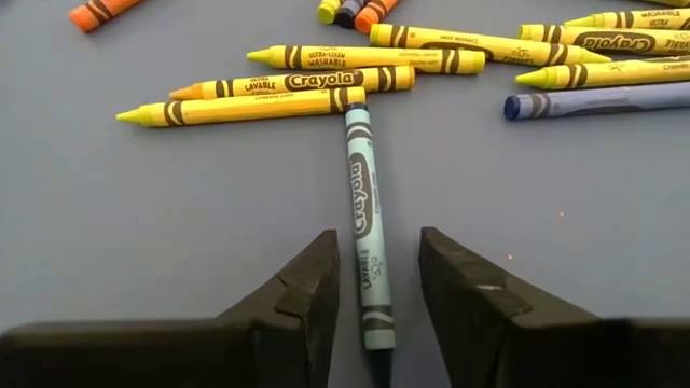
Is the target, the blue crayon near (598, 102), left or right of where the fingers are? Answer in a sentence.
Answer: Aligning the TCP with the blue crayon near (598, 102) requires a shift to the right.
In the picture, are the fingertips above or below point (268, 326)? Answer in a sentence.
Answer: The fingertips appear above point (268, 326) in the picture.
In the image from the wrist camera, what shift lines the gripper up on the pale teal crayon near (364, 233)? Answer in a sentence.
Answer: To line the gripper up with the pale teal crayon near (364, 233), it should move 0.004 meters left and 0.006 meters up.
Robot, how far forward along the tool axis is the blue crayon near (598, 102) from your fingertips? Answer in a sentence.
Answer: Measured along the approach axis, the fingertips are short of the blue crayon near (598, 102) by 0.030 meters.
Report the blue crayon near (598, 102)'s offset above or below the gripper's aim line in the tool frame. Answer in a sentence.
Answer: The gripper's vertical error to the blue crayon near (598, 102), expressed in its own frame, is 0.042 meters up.
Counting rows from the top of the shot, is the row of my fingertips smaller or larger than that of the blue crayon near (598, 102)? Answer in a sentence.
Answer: The row number is larger for the fingertips.
